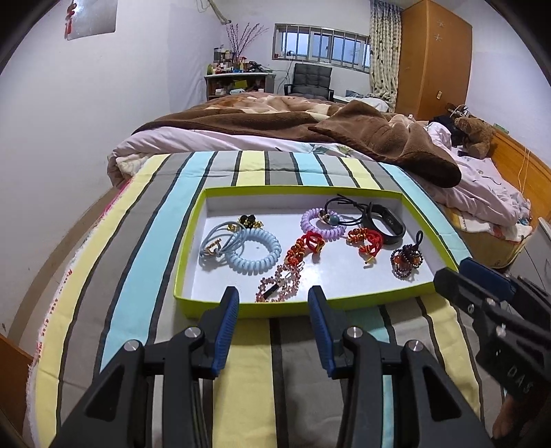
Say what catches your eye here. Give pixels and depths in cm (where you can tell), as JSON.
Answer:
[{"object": "pink beaded clip", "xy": [279, 284], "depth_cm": 18.7}, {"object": "black wristband", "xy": [384, 222], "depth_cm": 26.3}, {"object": "wardrobe", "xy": [434, 59]}, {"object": "purple coil tie", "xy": [320, 224]}, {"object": "cluttered desk", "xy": [238, 79], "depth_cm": 198.7}, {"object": "shallow green-rimmed tray", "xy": [202, 305]}]

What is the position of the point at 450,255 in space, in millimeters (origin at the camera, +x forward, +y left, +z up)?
(224, -258, -25)

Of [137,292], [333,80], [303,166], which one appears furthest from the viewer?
[333,80]

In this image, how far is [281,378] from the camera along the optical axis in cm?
13.1

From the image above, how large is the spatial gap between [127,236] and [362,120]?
798 millimetres

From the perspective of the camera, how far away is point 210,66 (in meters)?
1.78

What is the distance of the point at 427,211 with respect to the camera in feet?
0.96

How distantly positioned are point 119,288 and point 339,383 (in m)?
0.22

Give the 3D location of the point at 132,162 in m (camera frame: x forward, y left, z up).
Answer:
(0.529, 0.438, 0.235)

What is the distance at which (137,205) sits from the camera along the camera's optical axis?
0.27 m

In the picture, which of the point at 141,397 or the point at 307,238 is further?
the point at 307,238

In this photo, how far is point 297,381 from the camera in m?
0.13

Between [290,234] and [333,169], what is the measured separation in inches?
7.82

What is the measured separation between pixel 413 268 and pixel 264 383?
20.1 cm

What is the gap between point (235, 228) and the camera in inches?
9.19

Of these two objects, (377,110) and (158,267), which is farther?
(377,110)

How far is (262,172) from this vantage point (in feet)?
1.12

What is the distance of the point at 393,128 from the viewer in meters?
0.56
